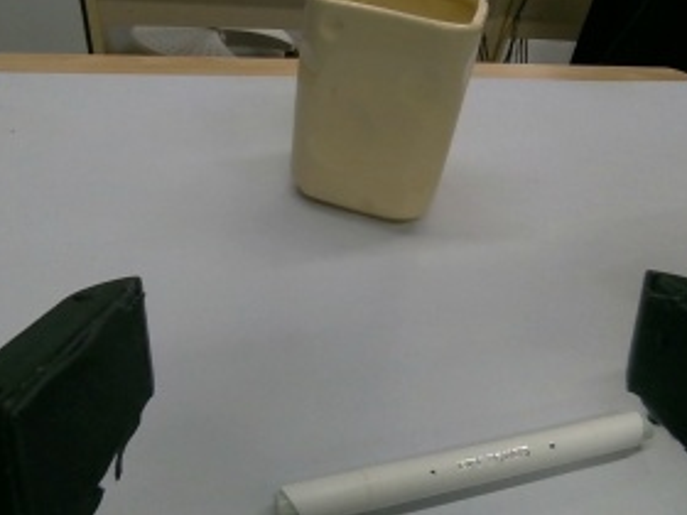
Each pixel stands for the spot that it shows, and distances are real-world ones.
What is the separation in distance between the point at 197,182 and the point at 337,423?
17.4 cm

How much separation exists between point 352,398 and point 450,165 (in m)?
0.212

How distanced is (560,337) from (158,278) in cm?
19.1

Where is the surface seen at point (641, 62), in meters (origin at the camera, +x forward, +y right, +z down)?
(1.439, 0.798, -0.523)

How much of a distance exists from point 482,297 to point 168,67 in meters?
0.359

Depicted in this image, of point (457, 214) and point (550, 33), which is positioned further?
point (550, 33)

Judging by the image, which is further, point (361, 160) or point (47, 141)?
point (47, 141)

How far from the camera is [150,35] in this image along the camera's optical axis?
4.709 feet

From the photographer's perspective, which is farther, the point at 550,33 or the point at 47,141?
the point at 550,33

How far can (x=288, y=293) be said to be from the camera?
0.251m

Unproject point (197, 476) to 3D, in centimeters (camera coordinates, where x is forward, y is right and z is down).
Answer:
(17.6, -4.9, 7.4)

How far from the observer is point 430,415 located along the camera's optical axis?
209mm

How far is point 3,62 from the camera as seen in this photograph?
437mm

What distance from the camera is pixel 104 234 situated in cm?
26.4

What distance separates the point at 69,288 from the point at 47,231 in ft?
0.145

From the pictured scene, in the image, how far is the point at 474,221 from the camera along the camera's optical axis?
321 mm

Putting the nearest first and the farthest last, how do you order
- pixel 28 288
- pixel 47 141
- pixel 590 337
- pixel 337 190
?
pixel 28 288, pixel 590 337, pixel 337 190, pixel 47 141

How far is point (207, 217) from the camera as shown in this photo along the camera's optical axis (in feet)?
0.938

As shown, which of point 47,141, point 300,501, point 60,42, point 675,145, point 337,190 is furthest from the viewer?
point 60,42

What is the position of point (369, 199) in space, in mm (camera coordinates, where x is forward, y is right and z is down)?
(290, 14, -31)

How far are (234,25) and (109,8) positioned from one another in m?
0.306

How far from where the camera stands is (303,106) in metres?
0.269

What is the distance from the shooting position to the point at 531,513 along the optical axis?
18.3 cm
